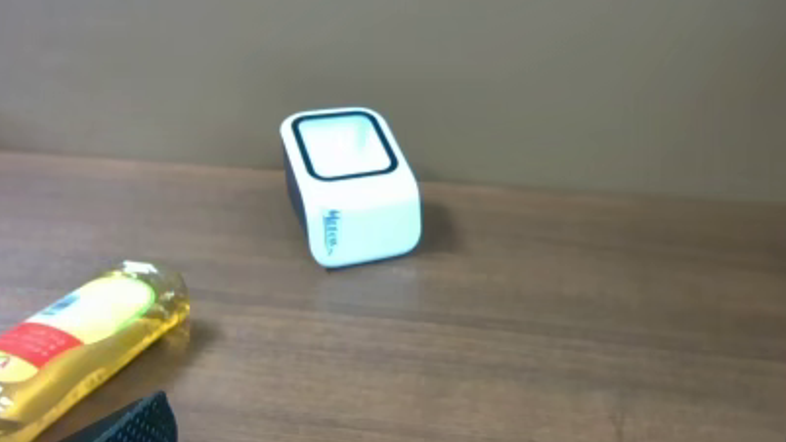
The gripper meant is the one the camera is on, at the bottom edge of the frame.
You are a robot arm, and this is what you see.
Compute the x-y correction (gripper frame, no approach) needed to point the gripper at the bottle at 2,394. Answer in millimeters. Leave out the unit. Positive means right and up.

-229, -138

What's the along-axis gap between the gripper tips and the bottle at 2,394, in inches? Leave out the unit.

6.3

